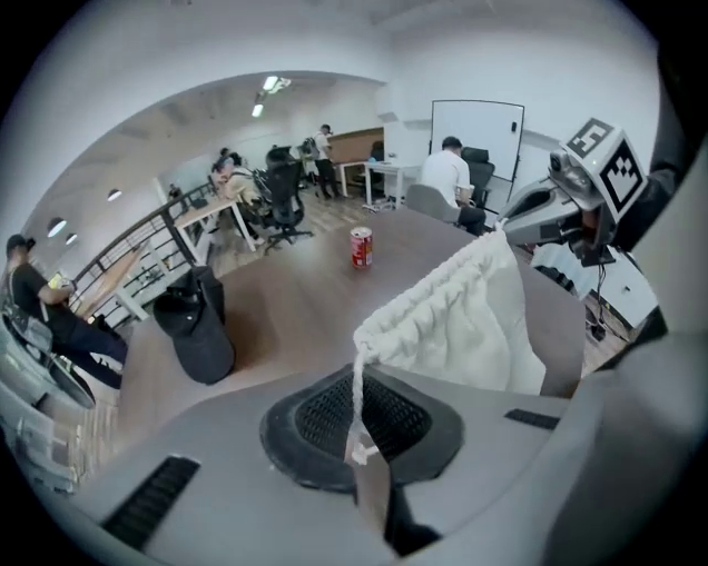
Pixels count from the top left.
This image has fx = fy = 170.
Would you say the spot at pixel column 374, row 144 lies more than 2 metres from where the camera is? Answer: yep
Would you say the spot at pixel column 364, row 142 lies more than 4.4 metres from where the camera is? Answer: nope
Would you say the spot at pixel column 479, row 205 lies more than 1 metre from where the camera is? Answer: yep
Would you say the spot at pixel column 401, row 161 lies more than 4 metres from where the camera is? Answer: nope
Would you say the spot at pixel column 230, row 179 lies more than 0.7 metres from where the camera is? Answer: yep
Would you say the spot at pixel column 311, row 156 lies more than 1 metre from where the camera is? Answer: yep
